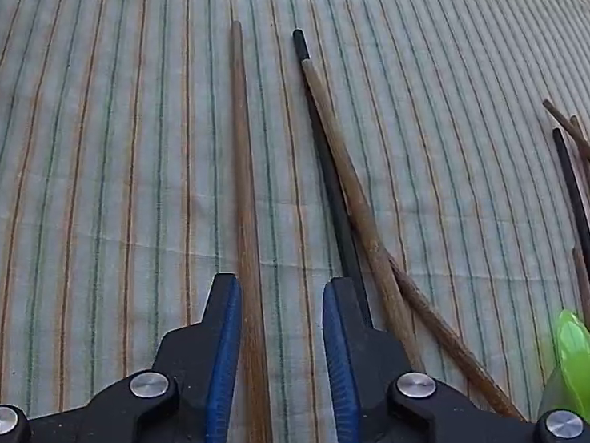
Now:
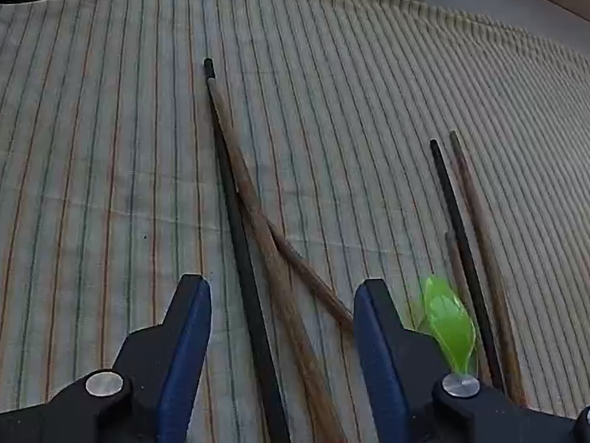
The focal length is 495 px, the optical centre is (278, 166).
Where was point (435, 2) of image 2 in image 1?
out of view
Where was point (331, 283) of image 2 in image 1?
[458, 328]
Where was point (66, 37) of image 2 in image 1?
[113, 8]
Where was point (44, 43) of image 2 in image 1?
[86, 19]
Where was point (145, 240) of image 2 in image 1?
hidden
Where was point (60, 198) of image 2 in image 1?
[121, 240]
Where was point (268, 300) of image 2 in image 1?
hidden
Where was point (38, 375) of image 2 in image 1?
out of view
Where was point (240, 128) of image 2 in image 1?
[344, 124]
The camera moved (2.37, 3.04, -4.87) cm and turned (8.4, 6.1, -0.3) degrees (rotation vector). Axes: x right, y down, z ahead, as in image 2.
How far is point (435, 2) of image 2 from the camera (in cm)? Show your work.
Same point in image 1: out of view, so can't triangulate
Depth by eye ≈ 42.8 cm
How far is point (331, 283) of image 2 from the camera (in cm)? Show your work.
Same point in image 1: (458, 328)
Lens distortion: too large to triangulate
Depth by eye ≈ 20.4 cm
